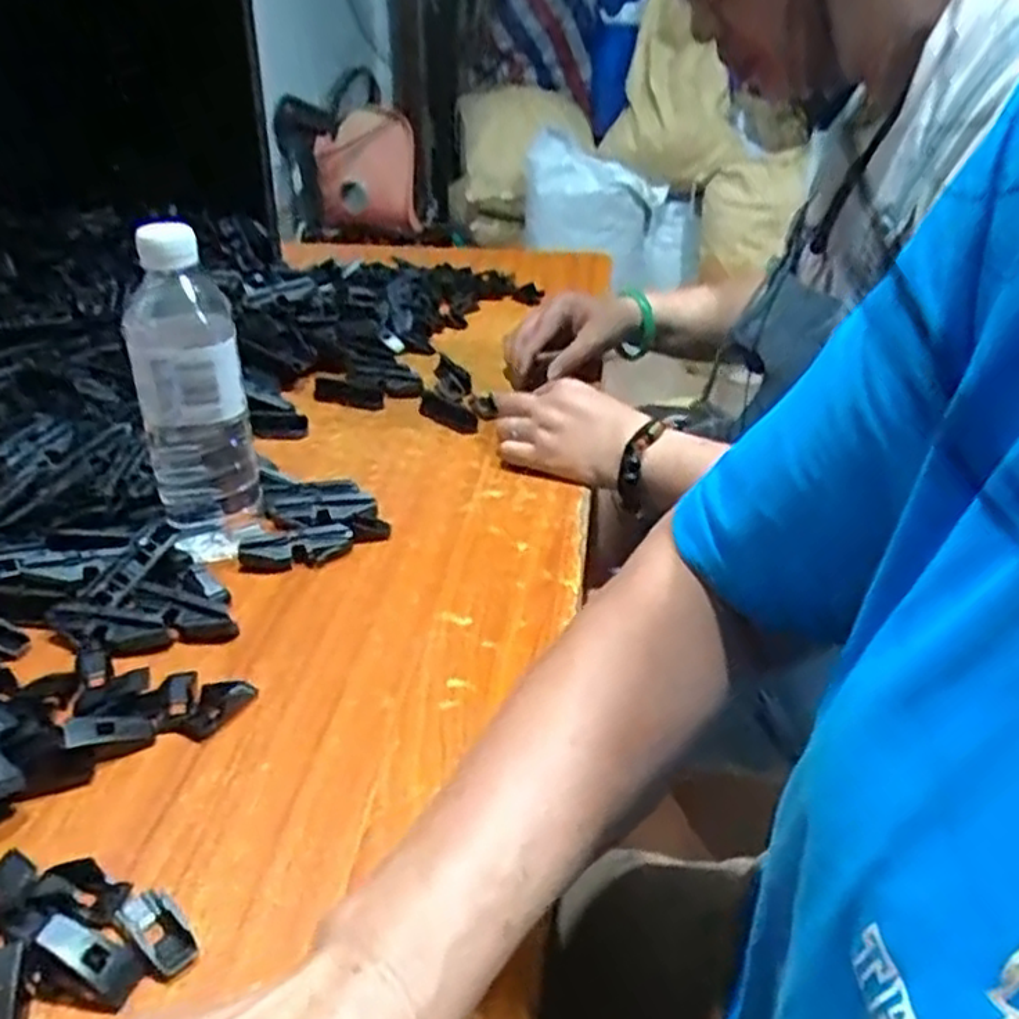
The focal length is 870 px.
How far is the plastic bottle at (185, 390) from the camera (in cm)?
56.0
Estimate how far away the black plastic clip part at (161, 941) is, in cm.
34.6
